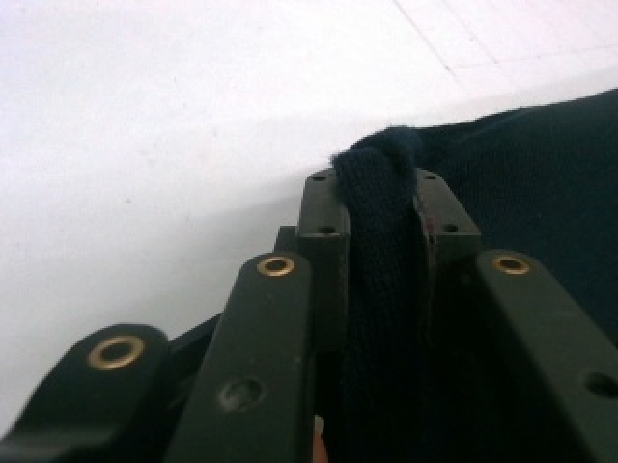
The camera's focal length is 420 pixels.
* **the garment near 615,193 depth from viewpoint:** 0.152 meters
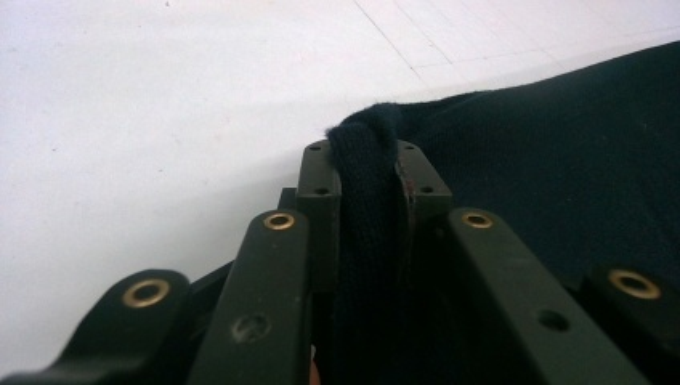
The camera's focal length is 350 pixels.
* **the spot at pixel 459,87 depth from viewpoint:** 0.193 meters
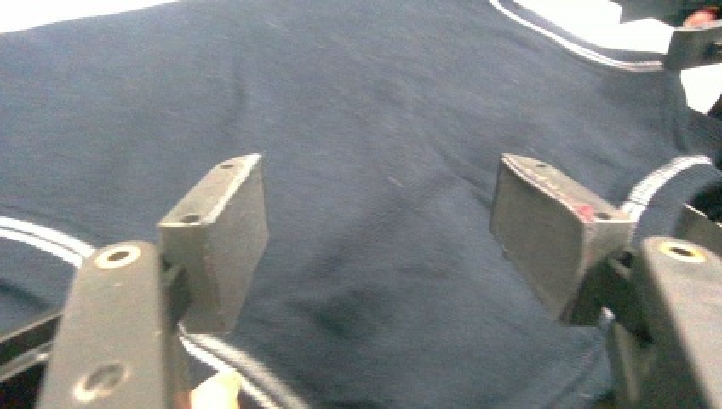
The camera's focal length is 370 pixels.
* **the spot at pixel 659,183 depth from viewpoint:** 0.212 meters
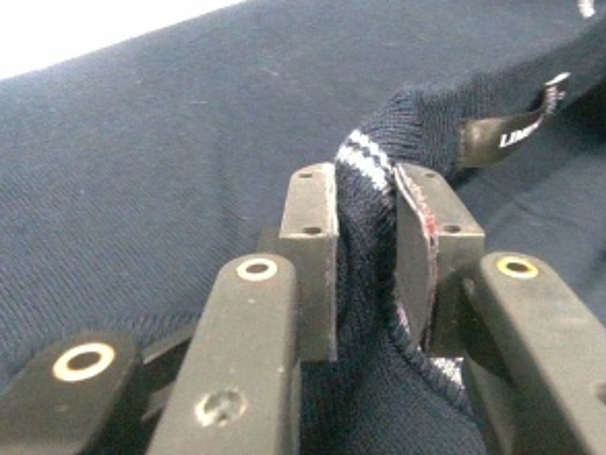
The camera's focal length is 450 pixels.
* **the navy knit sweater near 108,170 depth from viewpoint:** 0.172 meters
